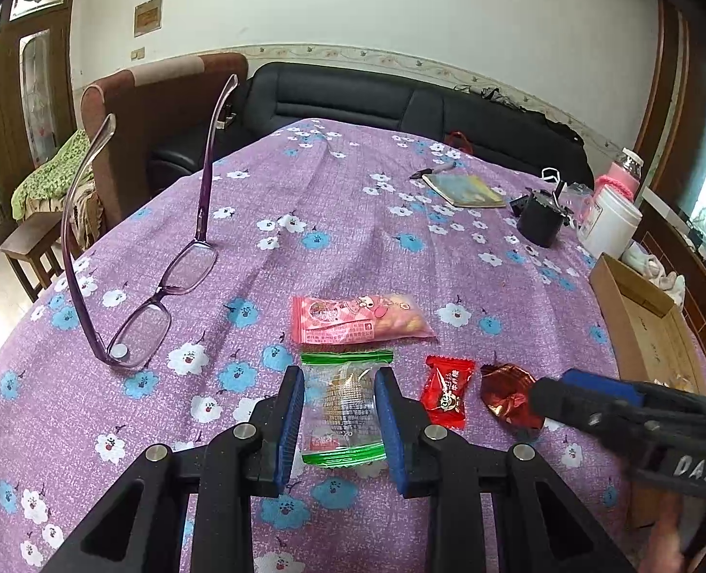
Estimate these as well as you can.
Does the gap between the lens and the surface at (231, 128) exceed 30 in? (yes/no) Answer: Yes
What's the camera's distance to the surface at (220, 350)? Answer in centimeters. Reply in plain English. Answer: Looking through the camera, the surface at (220, 350) is about 16.5 cm away.
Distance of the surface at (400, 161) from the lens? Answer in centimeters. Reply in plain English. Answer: From the lens, the surface at (400, 161) is about 44.3 cm away.
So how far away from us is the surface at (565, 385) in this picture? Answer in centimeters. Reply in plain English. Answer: From the viewpoint of this photo, the surface at (565, 385) is 10.5 cm away.
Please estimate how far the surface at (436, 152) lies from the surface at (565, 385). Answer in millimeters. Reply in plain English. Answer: The 3D distance between the surface at (436, 152) and the surface at (565, 385) comes to 501 mm.
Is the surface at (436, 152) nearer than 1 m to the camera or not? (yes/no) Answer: Yes
